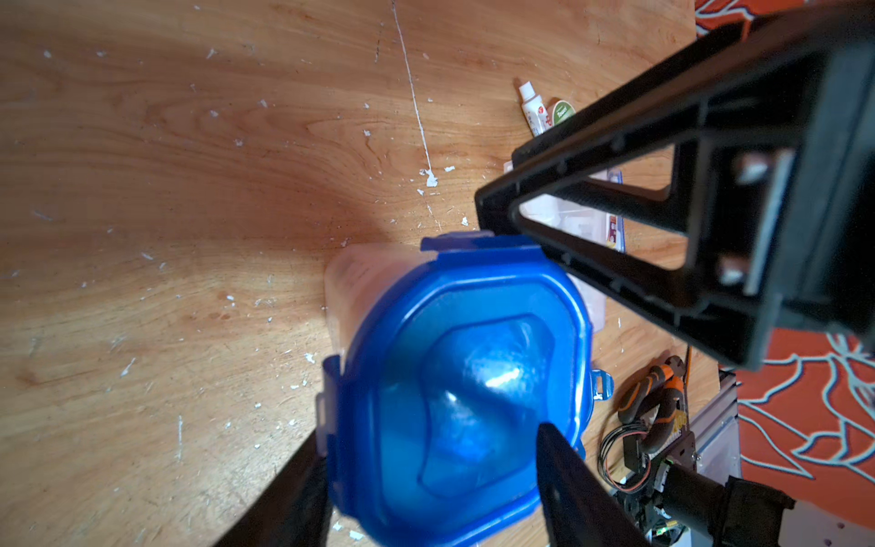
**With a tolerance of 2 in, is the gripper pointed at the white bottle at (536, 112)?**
no

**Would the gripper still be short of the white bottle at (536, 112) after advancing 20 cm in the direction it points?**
yes

